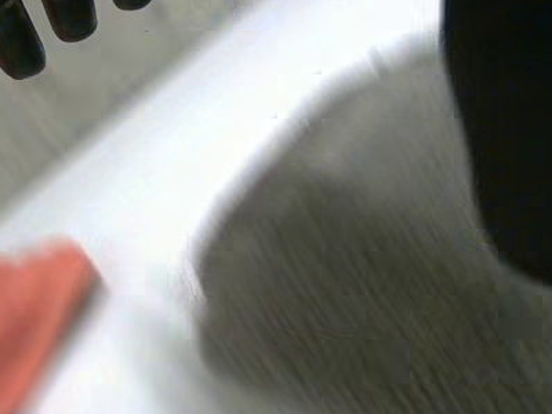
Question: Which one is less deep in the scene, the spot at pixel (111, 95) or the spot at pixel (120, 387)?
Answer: The spot at pixel (120, 387), by the look of it.

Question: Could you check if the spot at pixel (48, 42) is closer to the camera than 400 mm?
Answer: no

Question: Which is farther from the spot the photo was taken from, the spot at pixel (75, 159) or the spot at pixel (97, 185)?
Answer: The more distant is the spot at pixel (75, 159).

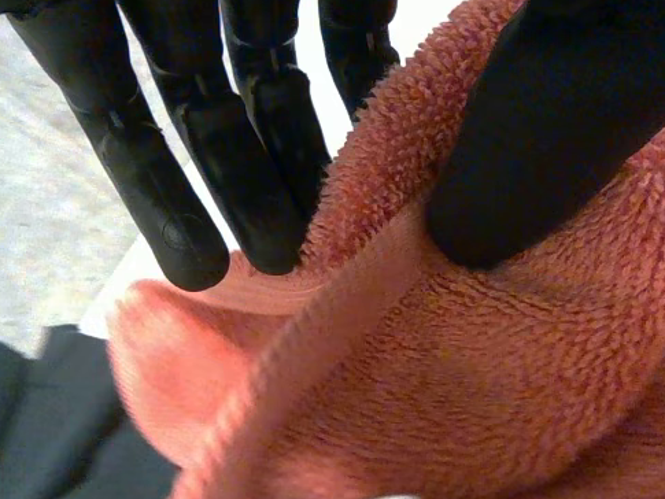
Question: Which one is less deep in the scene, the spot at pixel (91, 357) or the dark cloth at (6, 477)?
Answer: The dark cloth at (6, 477), by the look of it.

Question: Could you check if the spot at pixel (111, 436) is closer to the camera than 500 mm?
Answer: yes

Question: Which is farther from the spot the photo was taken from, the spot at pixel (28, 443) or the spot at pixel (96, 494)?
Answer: The more distant is the spot at pixel (28, 443).

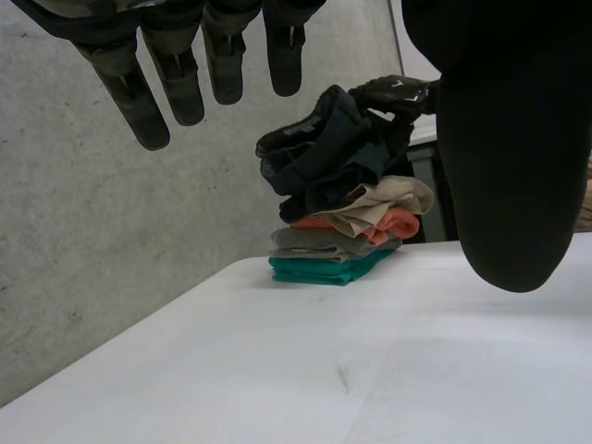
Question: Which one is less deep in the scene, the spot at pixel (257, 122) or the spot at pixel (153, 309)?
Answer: The spot at pixel (153, 309), by the look of it.

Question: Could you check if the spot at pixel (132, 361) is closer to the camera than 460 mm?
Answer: no

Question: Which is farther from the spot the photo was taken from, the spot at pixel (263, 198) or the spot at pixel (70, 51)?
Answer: The more distant is the spot at pixel (263, 198).

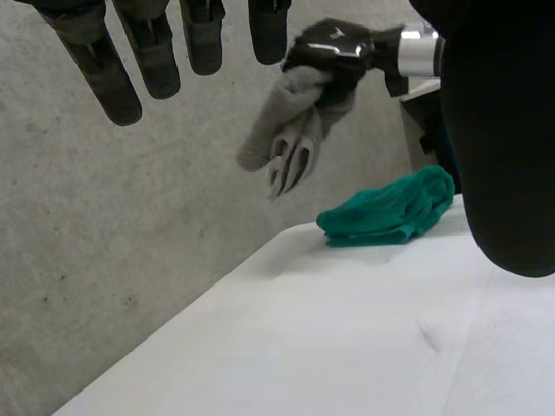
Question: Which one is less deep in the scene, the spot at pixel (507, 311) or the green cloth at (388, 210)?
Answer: The spot at pixel (507, 311), by the look of it.

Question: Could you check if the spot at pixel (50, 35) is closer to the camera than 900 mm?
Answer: yes

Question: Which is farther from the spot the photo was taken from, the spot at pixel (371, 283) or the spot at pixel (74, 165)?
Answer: The more distant is the spot at pixel (74, 165).

